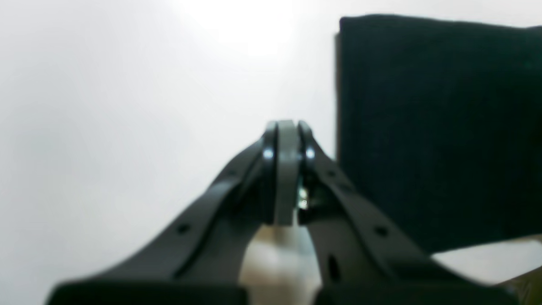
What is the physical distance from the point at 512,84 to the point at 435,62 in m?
0.059

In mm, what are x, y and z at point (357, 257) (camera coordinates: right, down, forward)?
(22, 27, 62)

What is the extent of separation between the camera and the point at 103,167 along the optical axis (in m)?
0.146

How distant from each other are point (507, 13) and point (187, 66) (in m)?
0.202

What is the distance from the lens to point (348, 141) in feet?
0.486

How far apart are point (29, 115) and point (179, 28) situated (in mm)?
94

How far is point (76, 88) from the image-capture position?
13.7cm

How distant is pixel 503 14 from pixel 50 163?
0.945ft

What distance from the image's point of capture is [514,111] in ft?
0.512

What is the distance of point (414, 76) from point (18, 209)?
24.1 centimetres

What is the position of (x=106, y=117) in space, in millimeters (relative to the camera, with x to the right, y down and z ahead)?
(-91, -19, 141)

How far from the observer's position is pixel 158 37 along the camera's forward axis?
0.446ft

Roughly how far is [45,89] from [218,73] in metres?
0.092

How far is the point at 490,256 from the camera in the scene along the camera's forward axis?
186 millimetres

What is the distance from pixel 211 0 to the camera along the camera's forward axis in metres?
0.134

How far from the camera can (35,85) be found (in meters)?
0.136

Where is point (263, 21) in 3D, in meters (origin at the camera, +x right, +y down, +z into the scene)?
(-0.004, -0.073, 0.138)

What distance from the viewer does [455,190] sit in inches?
6.46
